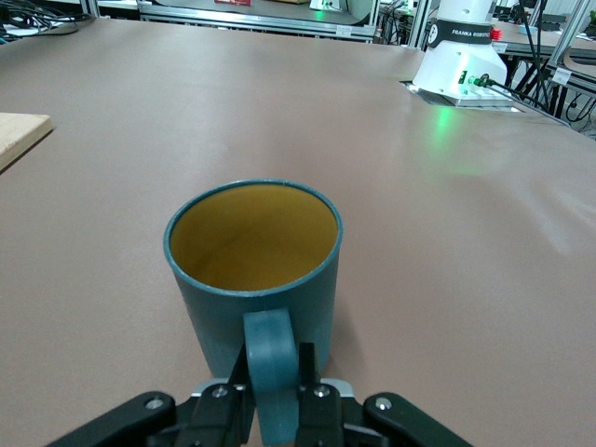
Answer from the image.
Q1. How far off is pixel (200, 422) from whoever took this picture? Answer in inches.
A1. ~3.8 inches

Q2. Find the distance between pixel (65, 89) and the camera. Answer in inches.
A2. ~24.0 inches

Q3. Does the gap between the lens and pixel (133, 403) exceed 2 inches? Return a boolean.
A3. true

Q4. How much distance separates the camera from pixel (398, 69)? Answer in inches.
A4. ~39.5 inches

Q5. Is the gap between the camera and pixel (169, 433) smaller than 1.9 inches? Return a boolean.
A5. false

